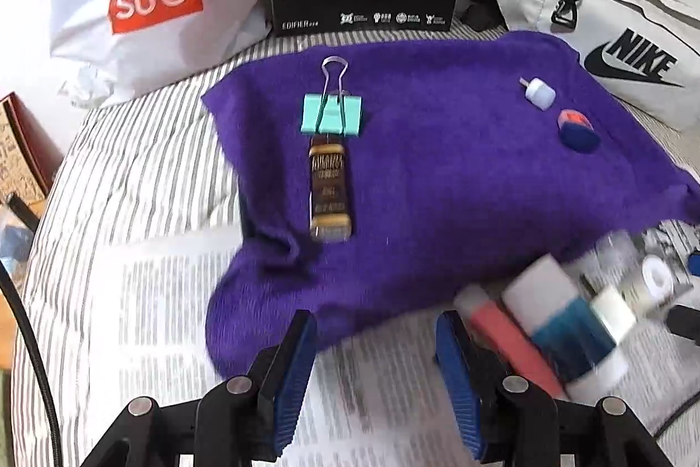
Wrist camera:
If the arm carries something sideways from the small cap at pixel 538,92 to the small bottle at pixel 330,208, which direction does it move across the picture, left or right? left
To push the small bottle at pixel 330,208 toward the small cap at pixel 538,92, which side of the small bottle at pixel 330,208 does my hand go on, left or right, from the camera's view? left
